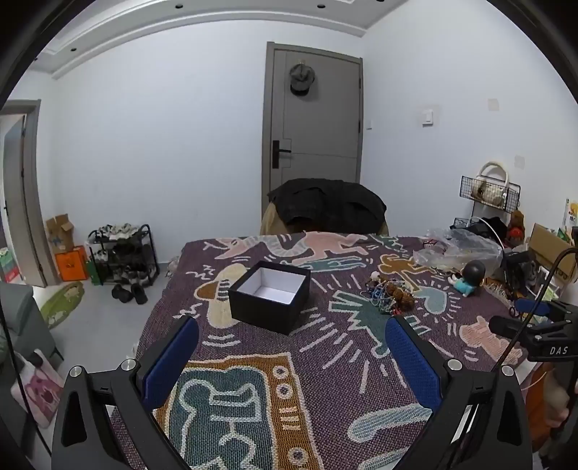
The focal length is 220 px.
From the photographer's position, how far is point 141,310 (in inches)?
53.84

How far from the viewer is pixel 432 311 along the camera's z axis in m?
0.371

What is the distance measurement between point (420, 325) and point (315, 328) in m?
0.195

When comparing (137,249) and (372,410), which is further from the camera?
(137,249)

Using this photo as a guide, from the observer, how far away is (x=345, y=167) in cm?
186.6

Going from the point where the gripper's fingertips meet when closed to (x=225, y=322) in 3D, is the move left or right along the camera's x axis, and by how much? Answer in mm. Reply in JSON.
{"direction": "left", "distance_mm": 108}

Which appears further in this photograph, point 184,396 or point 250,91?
point 250,91

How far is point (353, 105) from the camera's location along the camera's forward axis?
162.7 centimetres

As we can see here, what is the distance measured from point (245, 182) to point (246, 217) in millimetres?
308

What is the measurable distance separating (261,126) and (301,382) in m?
1.795

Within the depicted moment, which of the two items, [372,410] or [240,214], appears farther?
[240,214]

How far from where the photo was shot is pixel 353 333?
332 millimetres

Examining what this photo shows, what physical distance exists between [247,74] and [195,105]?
19.49 inches

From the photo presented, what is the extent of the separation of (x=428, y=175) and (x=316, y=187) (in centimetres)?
76.1

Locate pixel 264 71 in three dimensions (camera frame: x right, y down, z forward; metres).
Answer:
(-0.219, -1.470, 1.375)

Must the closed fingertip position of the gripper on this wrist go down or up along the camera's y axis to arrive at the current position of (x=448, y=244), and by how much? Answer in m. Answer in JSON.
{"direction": "up", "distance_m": 0.054}

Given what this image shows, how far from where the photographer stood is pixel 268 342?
31.2 centimetres

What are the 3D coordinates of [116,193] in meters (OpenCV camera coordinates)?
(-1.555, -0.520, 1.489)

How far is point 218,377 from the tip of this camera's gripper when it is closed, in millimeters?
193

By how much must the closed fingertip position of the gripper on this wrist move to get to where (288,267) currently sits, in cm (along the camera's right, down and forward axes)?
(-0.4, -0.5, 28.7)

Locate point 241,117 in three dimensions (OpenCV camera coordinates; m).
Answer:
(-0.399, -1.074, 1.520)

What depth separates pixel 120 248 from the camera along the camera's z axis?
1.513 m

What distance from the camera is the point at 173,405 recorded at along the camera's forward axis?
0.190 metres

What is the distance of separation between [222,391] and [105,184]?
2.142 metres

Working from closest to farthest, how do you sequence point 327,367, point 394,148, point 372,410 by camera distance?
point 372,410 → point 327,367 → point 394,148

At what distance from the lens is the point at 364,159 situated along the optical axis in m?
1.796

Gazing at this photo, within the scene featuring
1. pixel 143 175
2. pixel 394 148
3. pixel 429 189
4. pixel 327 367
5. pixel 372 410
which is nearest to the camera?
pixel 372 410
